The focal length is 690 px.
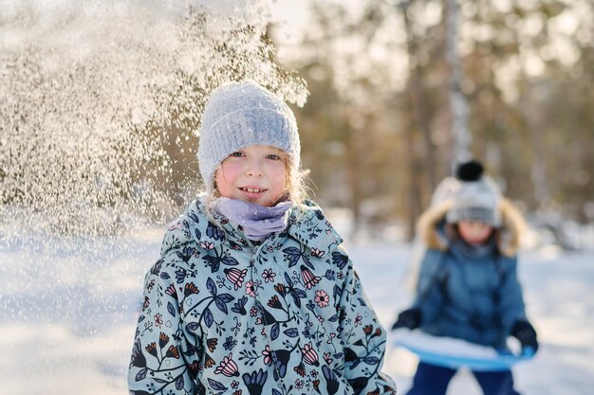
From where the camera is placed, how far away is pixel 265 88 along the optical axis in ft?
6.59

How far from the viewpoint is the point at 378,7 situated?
17.6 m

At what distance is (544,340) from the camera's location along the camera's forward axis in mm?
7430

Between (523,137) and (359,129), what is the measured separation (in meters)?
6.81

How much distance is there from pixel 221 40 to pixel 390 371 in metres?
4.15

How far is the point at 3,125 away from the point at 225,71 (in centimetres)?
66

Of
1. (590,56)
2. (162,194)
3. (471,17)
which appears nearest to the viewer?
(162,194)

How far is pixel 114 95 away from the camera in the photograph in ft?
6.39

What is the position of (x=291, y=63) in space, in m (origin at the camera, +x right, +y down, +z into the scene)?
(-0.02, -0.43, 2.20)

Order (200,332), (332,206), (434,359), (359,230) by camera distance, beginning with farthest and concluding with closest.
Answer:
(332,206) > (359,230) > (434,359) > (200,332)

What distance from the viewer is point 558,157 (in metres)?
39.1

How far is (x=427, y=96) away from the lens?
73.3ft

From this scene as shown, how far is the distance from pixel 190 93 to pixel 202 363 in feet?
2.62

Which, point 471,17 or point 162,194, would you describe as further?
point 471,17

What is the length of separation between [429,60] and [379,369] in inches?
762

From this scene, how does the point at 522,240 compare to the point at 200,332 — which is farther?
the point at 522,240

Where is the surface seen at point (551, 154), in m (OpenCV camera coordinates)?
(14.38, -2.41, 38.84)

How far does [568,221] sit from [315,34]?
53.1 ft

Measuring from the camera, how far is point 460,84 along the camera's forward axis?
42.7ft

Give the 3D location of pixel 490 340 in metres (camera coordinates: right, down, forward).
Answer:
(1.15, 0.85, 4.09)

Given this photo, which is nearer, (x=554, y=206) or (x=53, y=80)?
(x=53, y=80)

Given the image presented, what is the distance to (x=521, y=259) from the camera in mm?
14188

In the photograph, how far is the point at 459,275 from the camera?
13.8 ft
